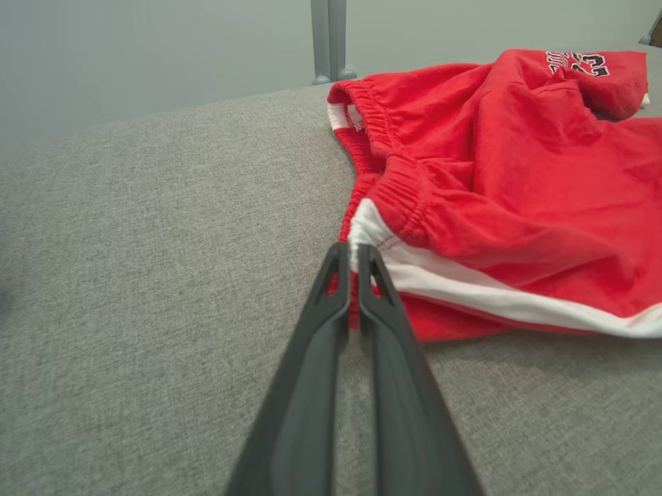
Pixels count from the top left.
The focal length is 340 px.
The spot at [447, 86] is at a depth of 22.0 cm.
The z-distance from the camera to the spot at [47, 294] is 15.4 cm.
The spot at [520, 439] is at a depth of 11.6 cm.
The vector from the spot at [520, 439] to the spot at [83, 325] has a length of 17.7 cm.
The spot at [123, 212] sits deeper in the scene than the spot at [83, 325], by 4.5 cm.
